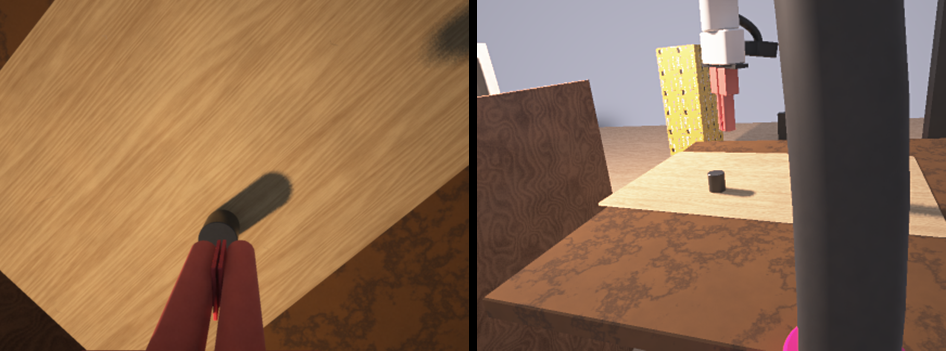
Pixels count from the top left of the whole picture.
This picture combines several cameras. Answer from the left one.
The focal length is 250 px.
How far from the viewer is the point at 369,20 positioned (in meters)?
0.197

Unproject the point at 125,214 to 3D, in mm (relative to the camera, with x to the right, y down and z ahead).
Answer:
(-101, 36, 235)

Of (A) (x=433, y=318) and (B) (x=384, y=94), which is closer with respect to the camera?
(B) (x=384, y=94)

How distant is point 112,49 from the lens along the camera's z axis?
0.213 metres

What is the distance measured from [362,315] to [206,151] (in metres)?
0.208

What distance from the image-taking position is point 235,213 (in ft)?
0.747

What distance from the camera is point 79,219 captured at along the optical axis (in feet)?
0.783

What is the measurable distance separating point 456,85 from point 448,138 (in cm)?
4.1

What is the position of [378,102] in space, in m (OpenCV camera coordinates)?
(0.115, -0.059, 0.206)

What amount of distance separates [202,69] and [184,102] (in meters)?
0.030

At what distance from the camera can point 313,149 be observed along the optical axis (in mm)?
215

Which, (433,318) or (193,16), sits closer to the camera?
(193,16)

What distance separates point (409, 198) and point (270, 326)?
0.563ft

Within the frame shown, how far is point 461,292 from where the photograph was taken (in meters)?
0.227

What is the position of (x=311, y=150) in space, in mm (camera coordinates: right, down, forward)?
(65, -21, 215)

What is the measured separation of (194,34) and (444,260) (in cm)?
28.8

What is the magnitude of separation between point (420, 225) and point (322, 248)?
8.5 centimetres

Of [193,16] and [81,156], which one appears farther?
[81,156]

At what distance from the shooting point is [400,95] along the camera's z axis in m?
0.204

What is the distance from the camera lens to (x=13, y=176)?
23.6cm

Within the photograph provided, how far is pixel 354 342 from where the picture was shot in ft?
0.790
